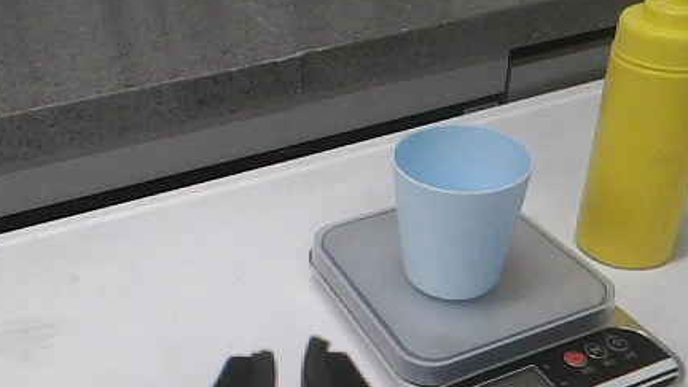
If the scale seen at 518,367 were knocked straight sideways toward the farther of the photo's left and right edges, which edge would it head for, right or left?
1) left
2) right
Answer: 1
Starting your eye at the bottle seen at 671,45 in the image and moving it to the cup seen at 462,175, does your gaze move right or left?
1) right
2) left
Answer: 2
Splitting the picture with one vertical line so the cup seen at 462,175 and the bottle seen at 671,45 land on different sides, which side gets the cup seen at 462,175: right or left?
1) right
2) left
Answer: 2
